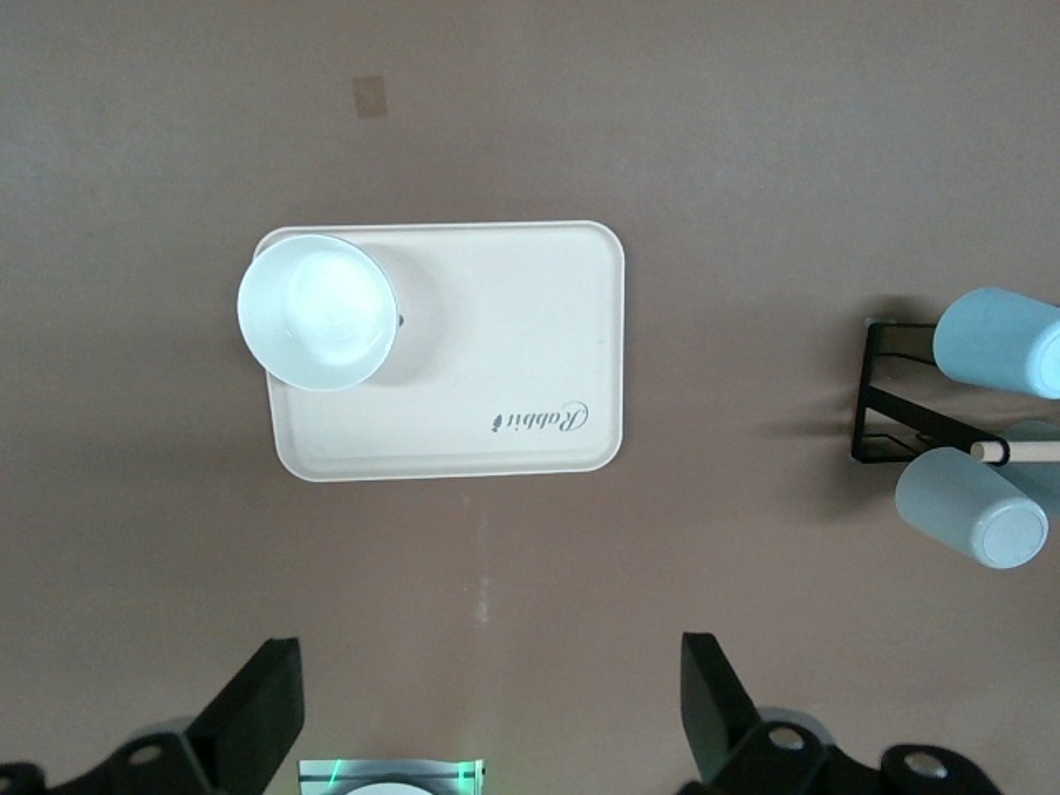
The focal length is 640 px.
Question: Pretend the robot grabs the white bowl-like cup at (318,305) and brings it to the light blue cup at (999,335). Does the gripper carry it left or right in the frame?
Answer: Right.

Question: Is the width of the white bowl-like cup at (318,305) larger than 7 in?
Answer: No.

